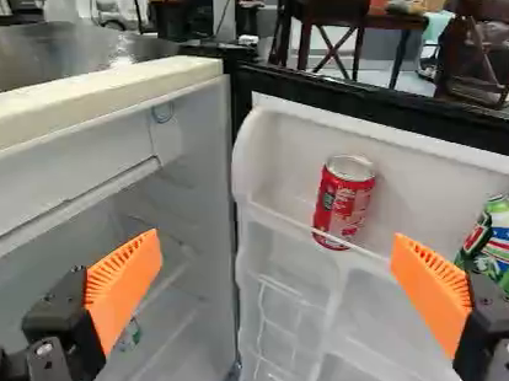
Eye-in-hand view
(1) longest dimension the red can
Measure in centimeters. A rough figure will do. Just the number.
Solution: 9
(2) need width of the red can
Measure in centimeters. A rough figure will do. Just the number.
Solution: 5
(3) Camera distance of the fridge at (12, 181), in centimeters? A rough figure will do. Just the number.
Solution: 28
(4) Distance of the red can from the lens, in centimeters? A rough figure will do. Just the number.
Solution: 30
